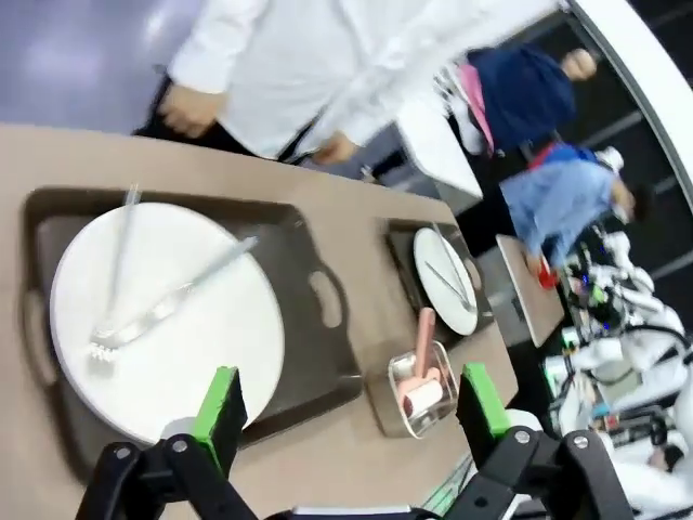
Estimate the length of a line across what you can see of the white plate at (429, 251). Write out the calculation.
Physical size: about 27.2 cm
Edges: (422, 229), (469, 334)
Apparent size = sqrt((469 - 422)^2 + (334 - 229)^2) = 115 px
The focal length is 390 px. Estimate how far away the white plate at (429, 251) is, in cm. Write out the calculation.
Distance from the camera = focal length * physical size / apparent size = 390 * 27.2 / 115 = 92.2 cm
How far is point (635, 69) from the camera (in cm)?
284.0
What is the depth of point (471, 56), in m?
2.117
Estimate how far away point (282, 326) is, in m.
0.493
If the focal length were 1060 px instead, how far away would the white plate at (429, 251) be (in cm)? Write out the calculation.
Distance from the camera = focal length * physical size / apparent size = 1060 * 27.2 / 115 = 250.7 cm
